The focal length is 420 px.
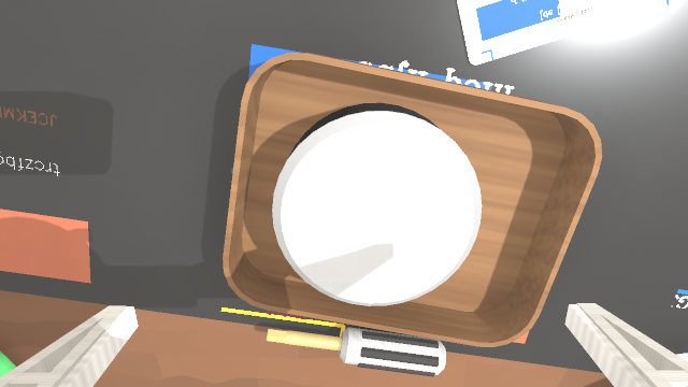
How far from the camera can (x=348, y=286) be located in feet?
0.575

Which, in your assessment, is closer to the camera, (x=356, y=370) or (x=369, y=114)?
(x=369, y=114)

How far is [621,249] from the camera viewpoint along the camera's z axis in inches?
8.30

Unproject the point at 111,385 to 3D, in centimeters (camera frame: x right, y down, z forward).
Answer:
(-13.6, 11.2, 24.4)

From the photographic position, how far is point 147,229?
0.687 ft

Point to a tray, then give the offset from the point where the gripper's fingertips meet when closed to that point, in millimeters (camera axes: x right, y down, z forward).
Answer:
(506, 157), offset (74, -47, 89)

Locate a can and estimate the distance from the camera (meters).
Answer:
(376, 205), 0.164 meters

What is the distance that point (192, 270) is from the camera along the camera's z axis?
0.711ft

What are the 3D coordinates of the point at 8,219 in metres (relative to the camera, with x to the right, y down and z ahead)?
(-0.168, 0.013, 0.208)

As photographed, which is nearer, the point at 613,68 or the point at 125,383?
the point at 613,68

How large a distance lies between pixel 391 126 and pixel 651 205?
0.475ft

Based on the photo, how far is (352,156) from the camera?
6.20 inches

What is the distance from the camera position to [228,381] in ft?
0.794

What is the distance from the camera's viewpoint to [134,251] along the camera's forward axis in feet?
0.700

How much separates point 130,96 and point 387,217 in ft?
0.419

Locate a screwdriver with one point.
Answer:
(374, 348)

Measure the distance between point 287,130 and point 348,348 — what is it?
0.369 feet

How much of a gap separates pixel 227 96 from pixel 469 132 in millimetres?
111

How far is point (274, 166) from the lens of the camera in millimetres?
195

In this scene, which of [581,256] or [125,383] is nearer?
[581,256]
